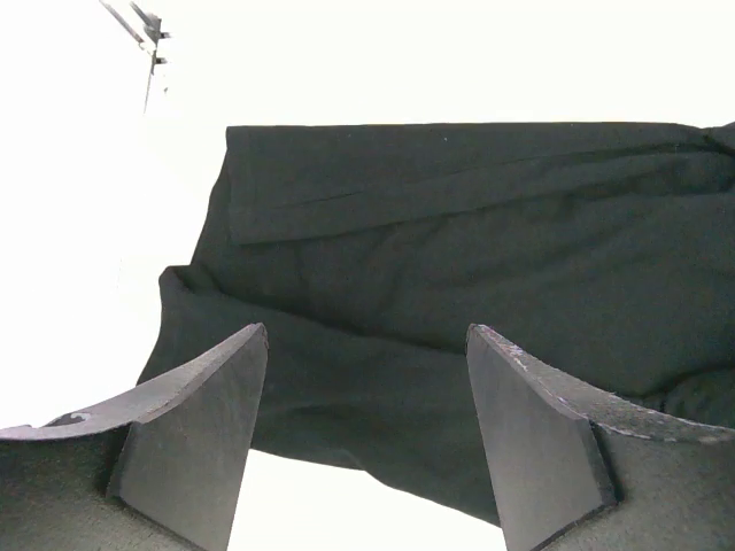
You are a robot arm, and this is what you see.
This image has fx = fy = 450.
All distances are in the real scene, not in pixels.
1. Say how far pixel (180, 146) is from pixel (448, 99).
25.3 centimetres
2. Give me the direct distance from pixel (515, 64) to pixel (579, 176).
11.5 centimetres
3. How far off is pixel (655, 421) from pixel (327, 171)?
35.4 centimetres
4. What is the depth value of pixel (368, 442)?
34.3 centimetres
5. what depth is pixel (180, 146) at
42.8 centimetres
6. ok so pixel (655, 421) and pixel (579, 176), which one is further away from the camera in this shot
pixel (579, 176)
7. Range to pixel (515, 64)?
38.5 centimetres
